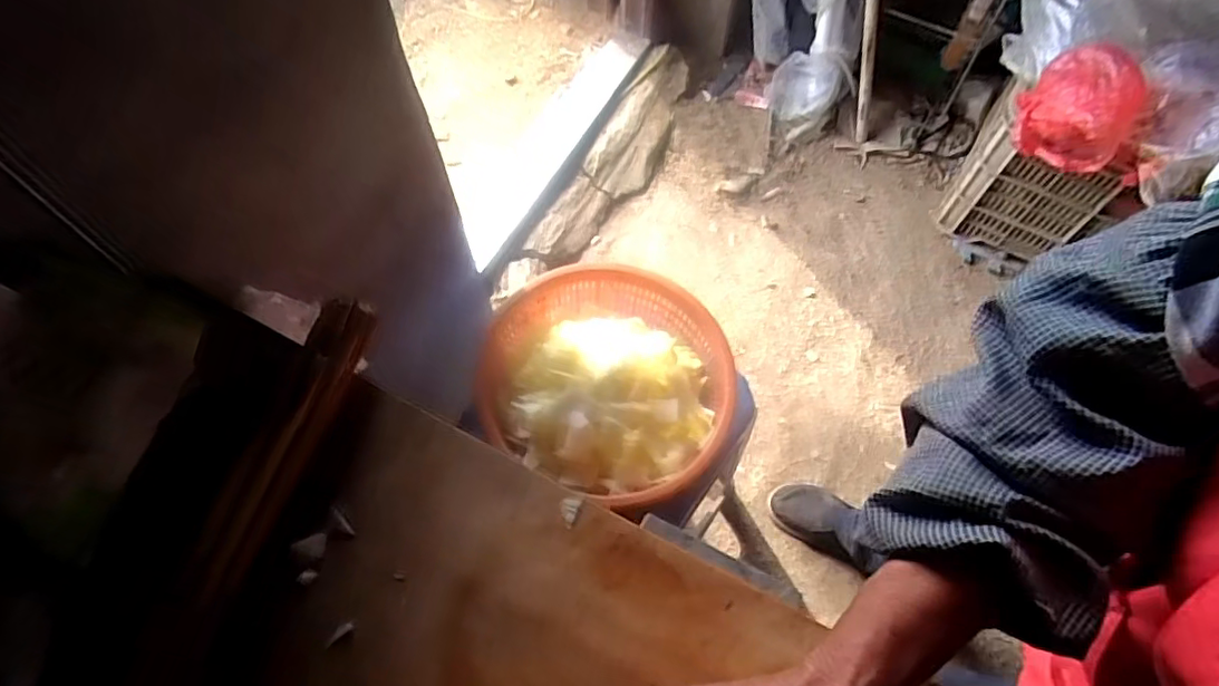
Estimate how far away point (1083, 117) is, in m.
1.034
